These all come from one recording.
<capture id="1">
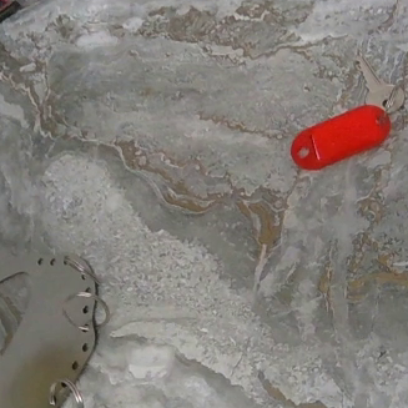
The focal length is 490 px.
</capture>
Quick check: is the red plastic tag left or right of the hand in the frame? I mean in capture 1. Right
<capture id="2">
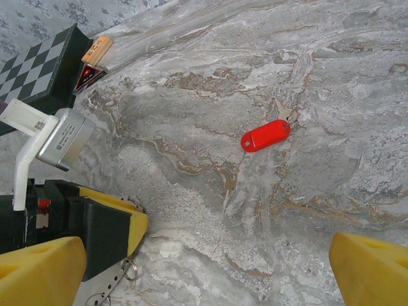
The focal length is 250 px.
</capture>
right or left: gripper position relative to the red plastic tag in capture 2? Left
